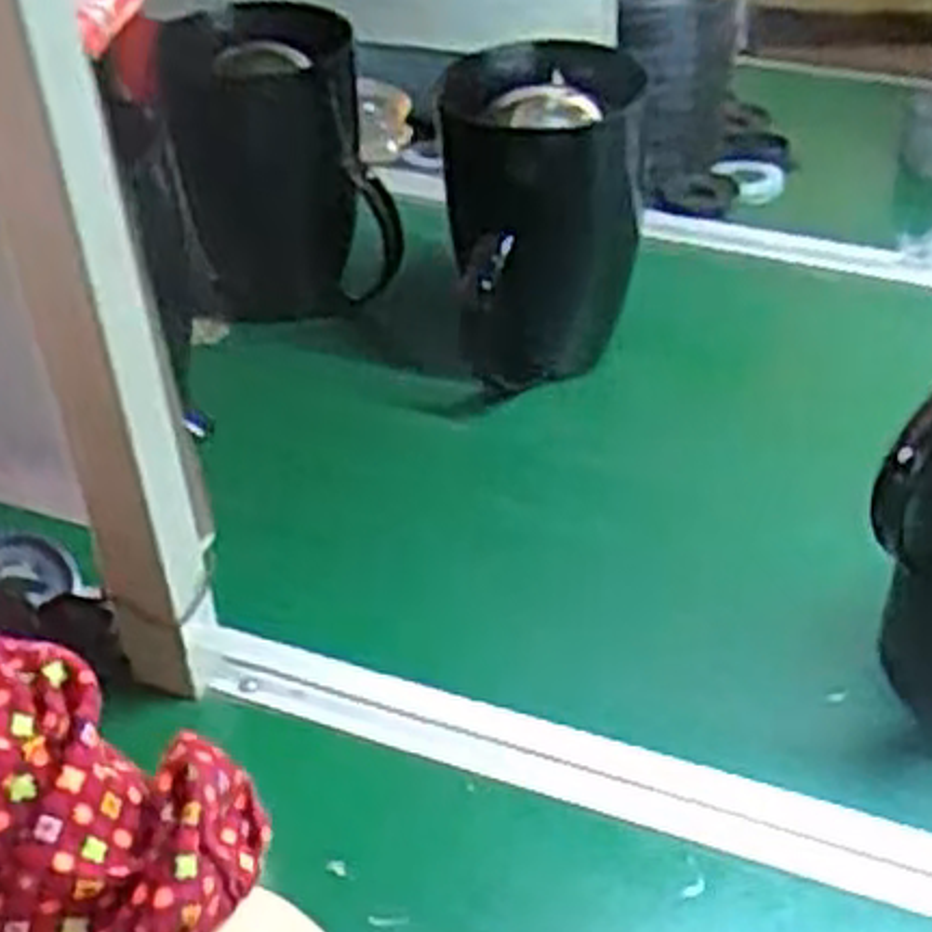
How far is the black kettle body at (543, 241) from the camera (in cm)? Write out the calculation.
Edges: (543, 38), (540, 386)
Actual size ≈ 22.1 cm
Size in pixels = √((543 − 540)² + (386 − 38)²) = 348 px
Focal length ≈ 1400 px
Depth = focal length × actual size ÷ size in pixels = 1400 × 22.1 ÷ 348 = 88.9 cm
